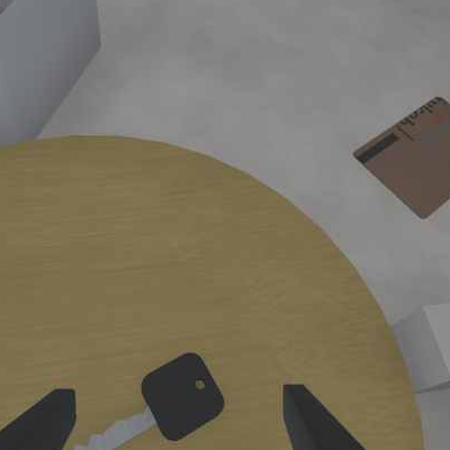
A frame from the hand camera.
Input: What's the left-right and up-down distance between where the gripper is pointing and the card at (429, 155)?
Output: 139 mm right and 90 mm up
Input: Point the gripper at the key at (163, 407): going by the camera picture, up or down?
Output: down
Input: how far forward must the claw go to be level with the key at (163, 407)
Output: 37 mm
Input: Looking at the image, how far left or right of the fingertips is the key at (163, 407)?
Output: 8 mm left
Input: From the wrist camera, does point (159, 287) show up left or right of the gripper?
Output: left
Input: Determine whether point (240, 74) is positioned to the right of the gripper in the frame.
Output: yep
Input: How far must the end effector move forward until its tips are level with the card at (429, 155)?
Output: 133 mm
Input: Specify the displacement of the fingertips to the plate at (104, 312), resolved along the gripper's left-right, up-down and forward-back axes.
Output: 36 mm left, 15 mm up and 57 mm forward
